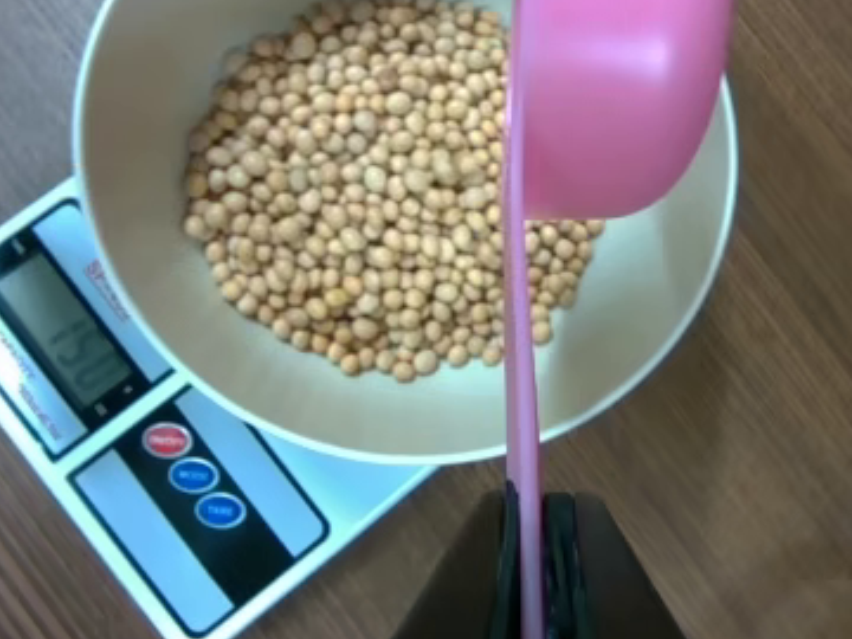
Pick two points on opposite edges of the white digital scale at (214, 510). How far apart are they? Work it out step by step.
Physical size ≈ 15.1 cm
Edges: (22, 214), (313, 572)
Apparent size = √((313 − 22)² + (572 − 214)²) = 461 px
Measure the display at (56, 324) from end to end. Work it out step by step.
Physical size ≈ 5.0 cm
Edges: (15, 269), (107, 392)
Apparent size = √((107 − 15)² + (392 − 269)²) = 154 px
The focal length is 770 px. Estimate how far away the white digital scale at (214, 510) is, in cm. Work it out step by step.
Distance from the camera = focal length × physical size ÷ apparent size = 770 × 15.1 ÷ 461 = 25.2 cm
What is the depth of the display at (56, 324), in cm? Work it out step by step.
Distance from the camera = focal length × physical size ÷ apparent size = 770 × 5.0 ÷ 154 = 25.0 cm
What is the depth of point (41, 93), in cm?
27.4
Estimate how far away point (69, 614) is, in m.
0.248
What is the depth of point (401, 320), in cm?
23.4
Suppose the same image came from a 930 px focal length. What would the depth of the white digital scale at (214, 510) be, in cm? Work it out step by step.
Distance from the camera = focal length × physical size ÷ apparent size = 930 × 15.1 ÷ 461 = 30.5 cm
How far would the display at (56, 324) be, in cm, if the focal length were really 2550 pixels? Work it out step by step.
Distance from the camera = focal length × physical size ÷ apparent size = 2550 × 5.0 ÷ 154 = 82.8 cm
